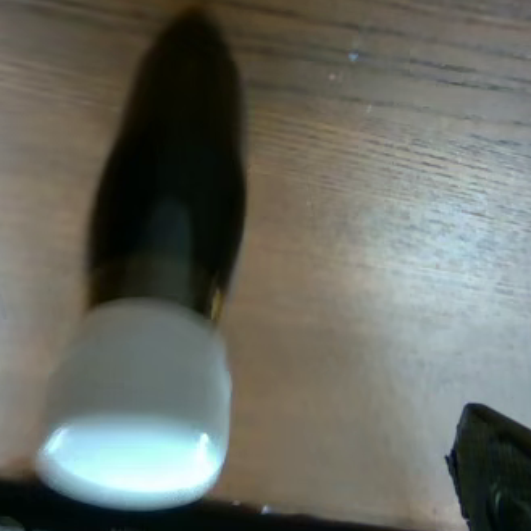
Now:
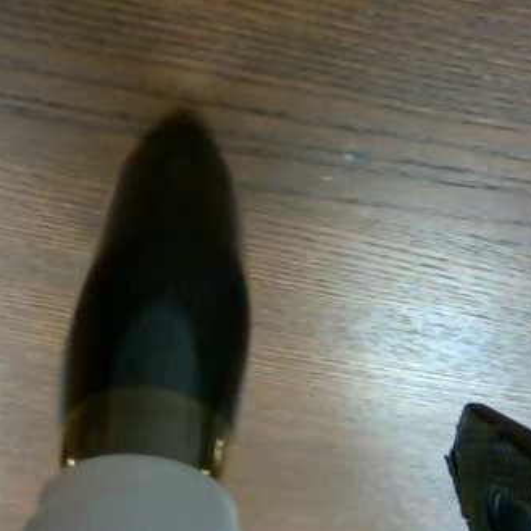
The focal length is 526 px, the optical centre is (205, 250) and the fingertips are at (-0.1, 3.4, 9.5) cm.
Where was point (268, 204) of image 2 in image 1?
[275, 102]
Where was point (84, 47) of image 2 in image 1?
out of view
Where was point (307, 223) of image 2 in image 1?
[312, 121]
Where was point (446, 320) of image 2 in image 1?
[443, 217]
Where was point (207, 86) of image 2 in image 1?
out of view
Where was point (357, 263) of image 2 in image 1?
[360, 161]
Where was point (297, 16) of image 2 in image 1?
out of view
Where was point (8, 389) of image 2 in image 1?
[40, 274]
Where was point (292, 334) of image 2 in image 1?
[297, 228]
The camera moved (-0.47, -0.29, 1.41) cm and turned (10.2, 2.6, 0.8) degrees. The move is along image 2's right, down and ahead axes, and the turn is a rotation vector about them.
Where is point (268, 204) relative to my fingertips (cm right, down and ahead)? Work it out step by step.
Same point in image 1: (275, 102)
Lens distortion: small
Corrected for the turn = (275, 102) rotated by (-10.2, -2.6, -0.8) degrees = (248, 199)
Parallax in x = 248 - 268 = -20 px
Pixels from centre = 248 - 205 = 43 px
Depth = (focal length * move right - pixels from centre * move ahead) / parallax = (526 * (-0.47) - 43 * 1.41) / (-20) = (-247.22 - 60.63) / (-20) = -307.85 / (-20) = 15.4 cm
Right of the camera = (x - centre x) * depth / focal length = (268 - 205) * 15.4 / 526 = 1.8 cm
Down from the camera = (y - centre y) * depth / focal length = (204 - 250) * 15.4 / 526 = -1.3 cm
Offset = (right, down, depth) - fingertips = (1.8, -1.3, 15.4) - (-0.1, 3.4, 9.5) = (1.9, -4.7, 5.9) cm
Between the fingers? no
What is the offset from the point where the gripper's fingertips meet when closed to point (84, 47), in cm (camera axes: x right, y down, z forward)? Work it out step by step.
Same point in image 1: out of view, so can't triangulate
Depth by eye ≈ 13.1 cm
Right of the camera = (x - centre x) * depth / focal length = (84 - 205) * 13.1 / 526 = -3.0 cm
Down from the camera = (y - centre y) * depth / focal length = (47 - 250) * 13.1 / 526 = -5.1 cm
Offset = (right, down, depth) - fingertips = (-3.0, -5.1, 13.1) - (-0.1, 3.4, 9.5) = (-2.9, -8.5, 3.6) cm
Between the fingers? no
